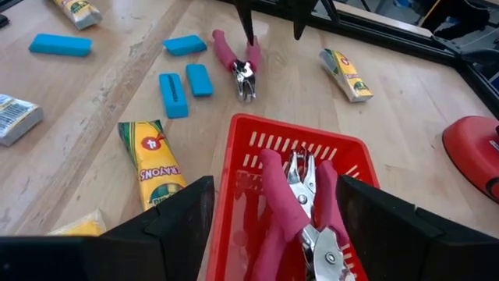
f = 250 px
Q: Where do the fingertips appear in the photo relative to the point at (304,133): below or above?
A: below
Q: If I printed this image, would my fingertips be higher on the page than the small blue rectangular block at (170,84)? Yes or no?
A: no
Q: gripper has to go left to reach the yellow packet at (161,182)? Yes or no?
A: yes
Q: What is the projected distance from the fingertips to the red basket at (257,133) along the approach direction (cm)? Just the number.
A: 9.8
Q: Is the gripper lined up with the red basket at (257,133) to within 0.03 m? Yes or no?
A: yes
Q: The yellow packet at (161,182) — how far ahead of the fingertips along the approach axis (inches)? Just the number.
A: 2.6
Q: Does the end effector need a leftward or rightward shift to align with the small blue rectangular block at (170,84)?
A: left
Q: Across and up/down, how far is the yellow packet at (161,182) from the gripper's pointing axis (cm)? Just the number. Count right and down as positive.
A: (-7.5, 3.6)
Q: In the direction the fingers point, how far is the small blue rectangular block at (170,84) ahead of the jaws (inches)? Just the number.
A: 6.9
